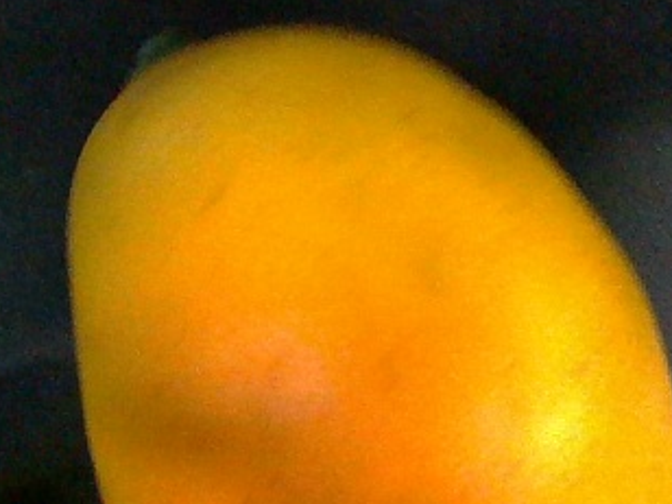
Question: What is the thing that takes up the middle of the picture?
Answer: It looks like a ripe mango.

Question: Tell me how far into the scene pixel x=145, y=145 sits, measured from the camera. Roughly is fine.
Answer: 8 centimetres

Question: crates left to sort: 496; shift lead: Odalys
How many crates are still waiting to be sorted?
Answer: 496 crates

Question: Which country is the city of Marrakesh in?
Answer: Marrakesh is in Morocco.

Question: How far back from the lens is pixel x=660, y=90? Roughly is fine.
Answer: 13 centimetres

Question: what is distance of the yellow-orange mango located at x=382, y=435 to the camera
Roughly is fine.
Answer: 7 centimetres

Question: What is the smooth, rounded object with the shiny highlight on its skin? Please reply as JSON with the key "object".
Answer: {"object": "mango"}

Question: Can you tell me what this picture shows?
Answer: It is a slightly blurry close-up of a smooth yellow-orange fruit, likely a mango, against a dark background.

